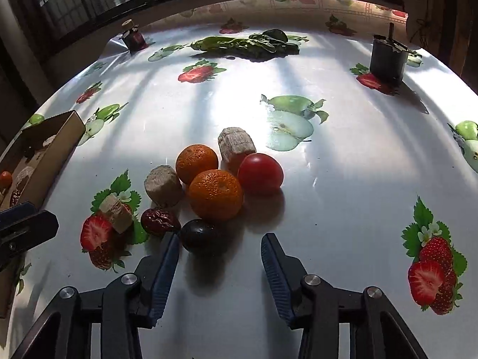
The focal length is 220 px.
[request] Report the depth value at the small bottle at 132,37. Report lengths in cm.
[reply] 49.2 centimeters.
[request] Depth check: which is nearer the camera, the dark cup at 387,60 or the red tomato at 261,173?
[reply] The red tomato.
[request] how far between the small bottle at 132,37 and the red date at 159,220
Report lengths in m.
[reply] 0.600 meters.
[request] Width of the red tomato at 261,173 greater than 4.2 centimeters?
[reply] Nope.
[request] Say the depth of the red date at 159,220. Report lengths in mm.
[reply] 141 millimeters.
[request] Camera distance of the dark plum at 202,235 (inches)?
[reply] 4.9 inches.
